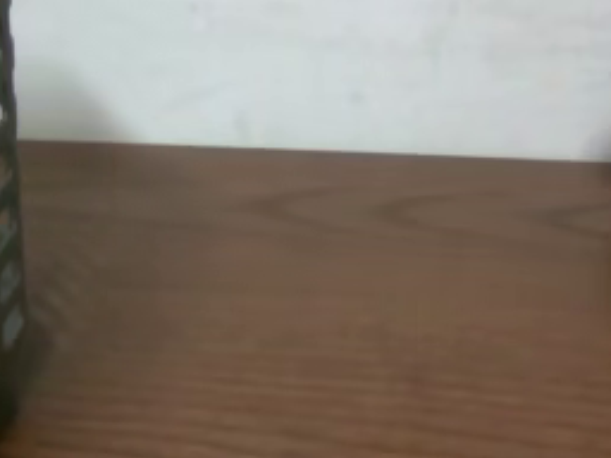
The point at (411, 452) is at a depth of 33 centimeters.
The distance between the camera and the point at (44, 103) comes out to 63 centimeters.
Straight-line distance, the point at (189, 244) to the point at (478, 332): 19 centimeters.
